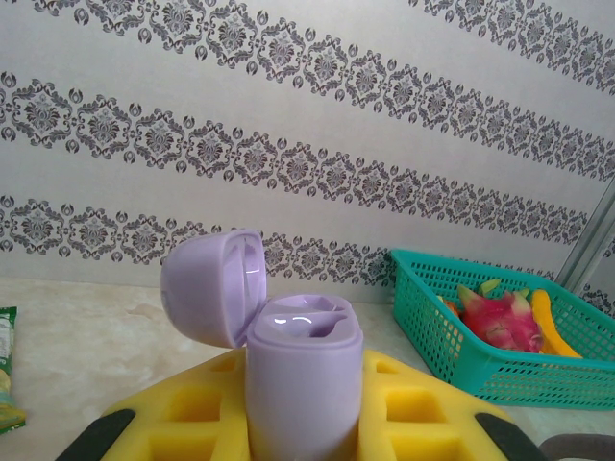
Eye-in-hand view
point (354, 370) compared to point (180, 220), nearer: Point (354, 370).
3D dist point (395, 113) to point (571, 266): 53.9 cm.
point (571, 266) camera range: 76.7 cm.
point (395, 113) depth beyond point (46, 243): 7.3 cm.
the lilac charging case at (303, 379)/point (381, 220) closer to camera: The lilac charging case at (303, 379).
point (373, 78) depth estimate: 50.0 cm.
est. distance the lilac charging case at (303, 379) to point (46, 243): 50.6 cm.
